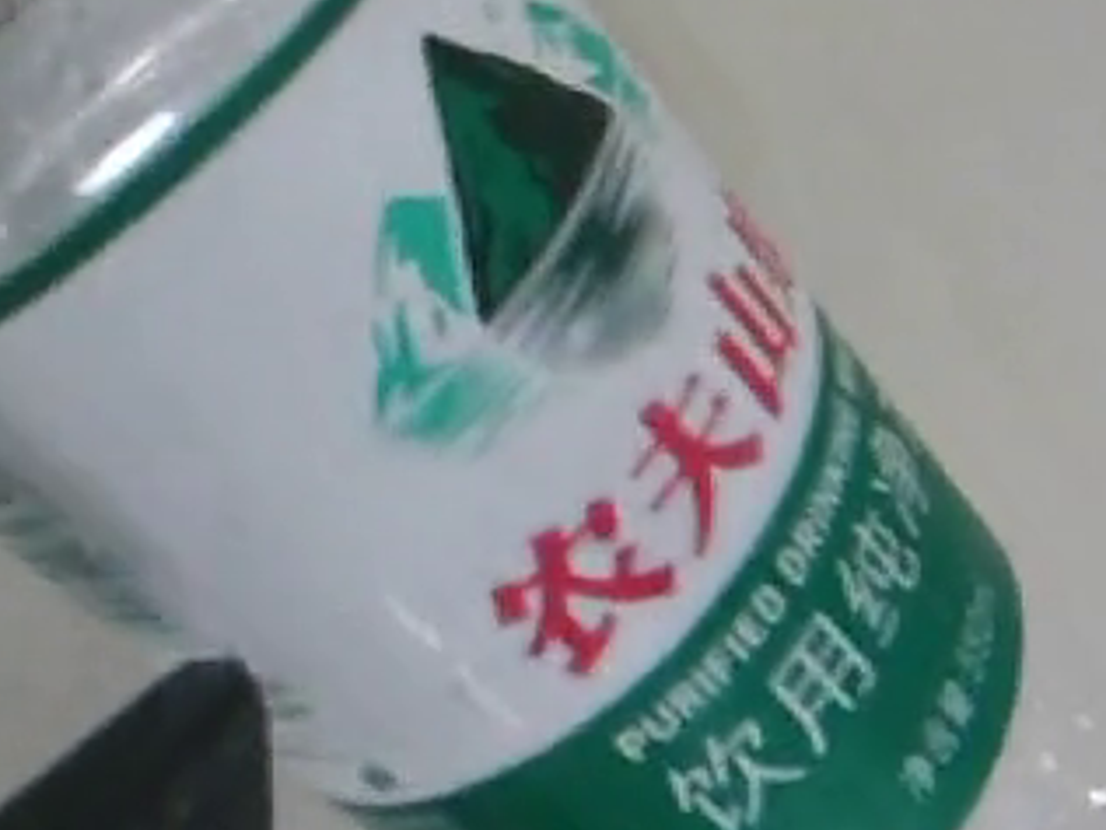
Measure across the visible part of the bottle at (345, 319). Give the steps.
Real size ~ 5.6 cm
Opposite edges: (43, 572), (640, 74)
Size in pixels = sqrt((640 - 43)**2 + (572 - 74)**2) = 777 px
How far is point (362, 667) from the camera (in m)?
0.124
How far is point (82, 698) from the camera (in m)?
0.174
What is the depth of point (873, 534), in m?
0.144
